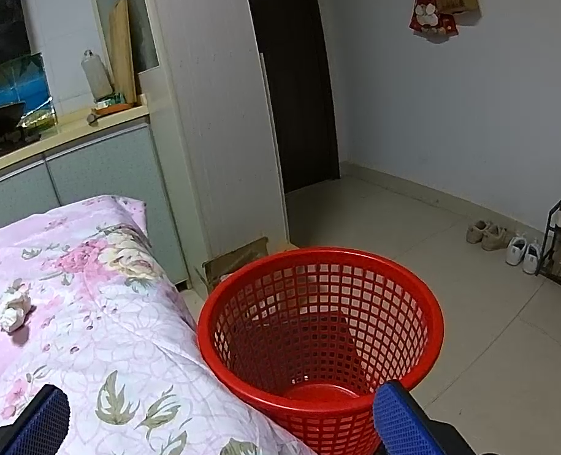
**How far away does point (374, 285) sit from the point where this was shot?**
Estimated at 0.373 meters.

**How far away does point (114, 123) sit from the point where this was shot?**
Estimated at 1.148 meters.

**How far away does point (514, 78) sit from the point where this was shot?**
Estimated at 1.383 meters.

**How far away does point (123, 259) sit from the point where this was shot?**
Estimated at 0.386 meters.

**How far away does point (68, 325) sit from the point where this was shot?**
Estimated at 0.281 meters.

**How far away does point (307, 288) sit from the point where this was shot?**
Estimated at 0.400 meters.

